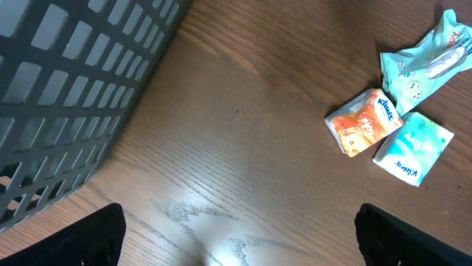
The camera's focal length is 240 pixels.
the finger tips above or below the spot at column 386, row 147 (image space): below
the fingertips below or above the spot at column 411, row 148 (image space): below
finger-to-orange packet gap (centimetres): 23.3
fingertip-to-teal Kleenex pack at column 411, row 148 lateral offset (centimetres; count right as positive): +20.0
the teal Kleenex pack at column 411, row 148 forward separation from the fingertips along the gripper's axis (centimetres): 16.7
